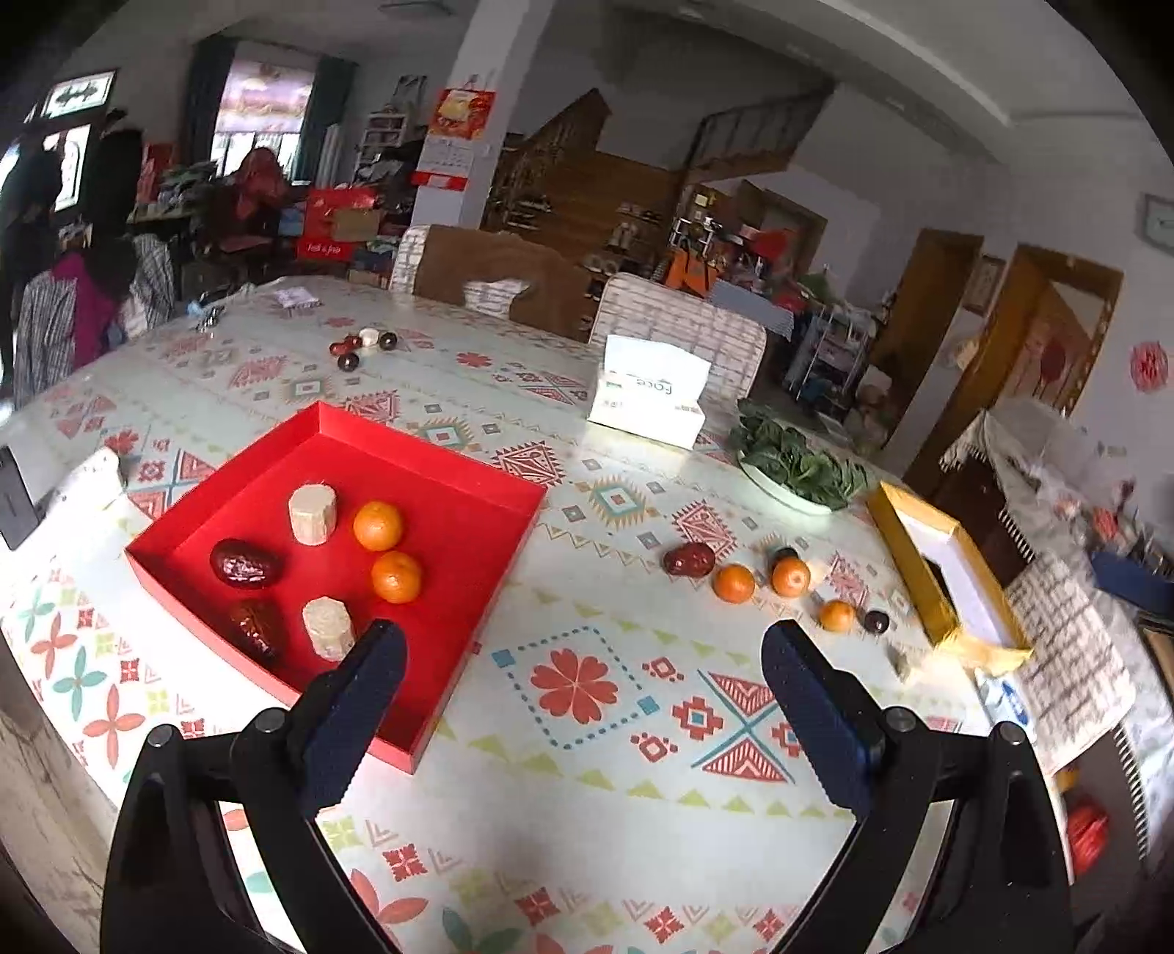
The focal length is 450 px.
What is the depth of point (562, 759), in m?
0.22
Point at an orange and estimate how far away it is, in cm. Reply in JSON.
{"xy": [376, 525], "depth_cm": 28.0}
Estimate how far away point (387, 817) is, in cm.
16.5
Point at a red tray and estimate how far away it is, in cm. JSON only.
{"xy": [470, 514], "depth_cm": 35.5}
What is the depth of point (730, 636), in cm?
33.2
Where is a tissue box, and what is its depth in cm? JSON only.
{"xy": [629, 402], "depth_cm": 52.4}
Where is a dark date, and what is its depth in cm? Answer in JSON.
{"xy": [242, 564], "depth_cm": 21.8}
